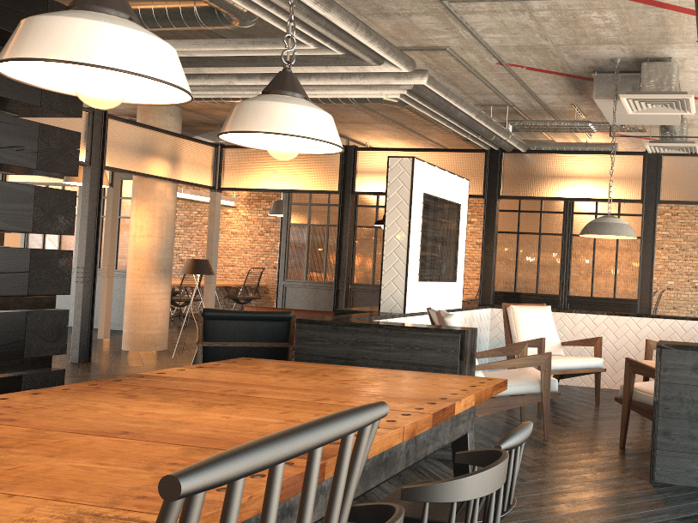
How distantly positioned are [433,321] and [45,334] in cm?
244

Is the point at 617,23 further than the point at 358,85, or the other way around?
the point at 358,85

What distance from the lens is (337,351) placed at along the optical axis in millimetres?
4899

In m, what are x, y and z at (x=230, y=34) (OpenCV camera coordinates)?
(-0.95, -1.92, 6.66)

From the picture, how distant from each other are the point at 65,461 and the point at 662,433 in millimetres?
3289

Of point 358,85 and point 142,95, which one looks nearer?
point 142,95

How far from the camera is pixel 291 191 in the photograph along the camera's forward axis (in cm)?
1008

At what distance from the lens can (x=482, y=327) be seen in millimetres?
7739

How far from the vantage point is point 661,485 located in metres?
3.82

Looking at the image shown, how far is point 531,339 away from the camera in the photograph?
635cm

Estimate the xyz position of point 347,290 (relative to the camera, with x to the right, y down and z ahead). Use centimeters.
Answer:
(0, 37, 968)

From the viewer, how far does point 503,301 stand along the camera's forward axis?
9.73 m

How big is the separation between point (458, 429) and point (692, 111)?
4.63 m

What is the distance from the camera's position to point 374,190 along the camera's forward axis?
954 cm

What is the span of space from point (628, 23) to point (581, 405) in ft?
11.2

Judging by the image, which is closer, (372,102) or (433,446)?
(433,446)

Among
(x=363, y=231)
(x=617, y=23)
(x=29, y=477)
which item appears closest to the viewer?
(x=29, y=477)

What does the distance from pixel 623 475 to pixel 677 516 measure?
0.75 m

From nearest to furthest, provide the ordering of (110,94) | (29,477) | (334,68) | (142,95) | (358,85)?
1. (29,477)
2. (110,94)
3. (142,95)
4. (334,68)
5. (358,85)

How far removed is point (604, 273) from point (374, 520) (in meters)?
8.24

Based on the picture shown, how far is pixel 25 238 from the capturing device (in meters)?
13.6

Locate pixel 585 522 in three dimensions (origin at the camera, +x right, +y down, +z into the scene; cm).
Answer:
(111, 127, 329)

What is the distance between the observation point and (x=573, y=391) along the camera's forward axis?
7.10 m
